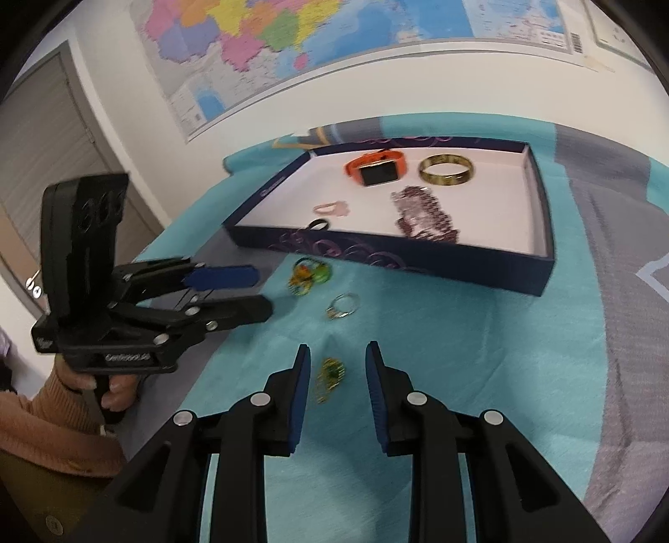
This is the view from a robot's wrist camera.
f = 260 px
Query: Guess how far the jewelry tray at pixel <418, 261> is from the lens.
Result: around 6.1 inches
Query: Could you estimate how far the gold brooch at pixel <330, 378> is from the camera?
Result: around 5.4 inches
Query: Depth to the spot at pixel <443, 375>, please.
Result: around 4.6 inches
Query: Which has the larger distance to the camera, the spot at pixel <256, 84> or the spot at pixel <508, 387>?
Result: the spot at pixel <256, 84>
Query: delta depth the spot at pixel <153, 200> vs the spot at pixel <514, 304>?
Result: around 37.9 inches
